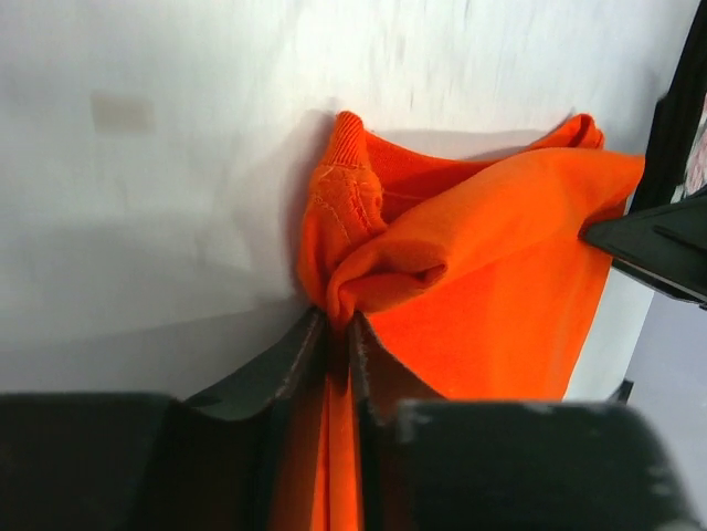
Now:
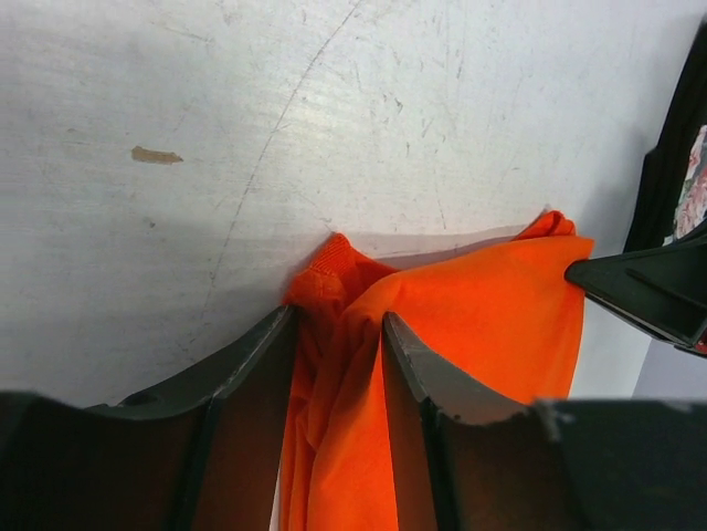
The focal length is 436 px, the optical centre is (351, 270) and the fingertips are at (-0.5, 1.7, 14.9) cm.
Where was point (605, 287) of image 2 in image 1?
[629, 247]
